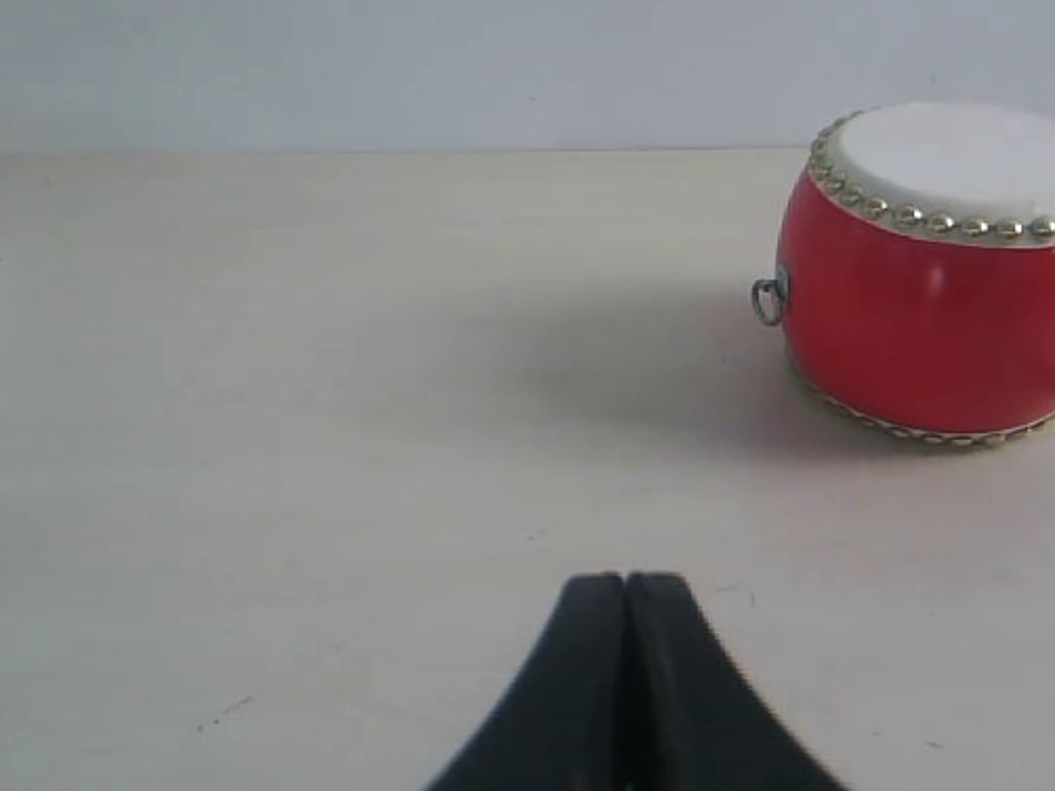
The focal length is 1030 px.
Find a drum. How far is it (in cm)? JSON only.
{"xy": [946, 295], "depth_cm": 37.4}
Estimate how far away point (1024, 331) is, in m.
0.377
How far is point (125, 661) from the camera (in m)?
0.327
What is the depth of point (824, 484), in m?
0.399
